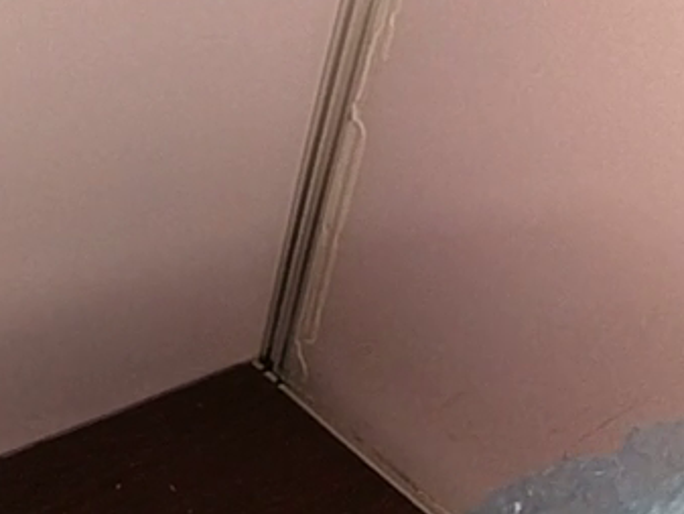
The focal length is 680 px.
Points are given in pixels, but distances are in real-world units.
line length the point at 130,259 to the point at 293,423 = 0.29 m
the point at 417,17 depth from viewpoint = 0.70 m
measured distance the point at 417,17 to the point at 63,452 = 0.61 m
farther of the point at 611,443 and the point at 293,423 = the point at 293,423
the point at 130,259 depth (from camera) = 0.69 m
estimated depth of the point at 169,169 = 0.68 m
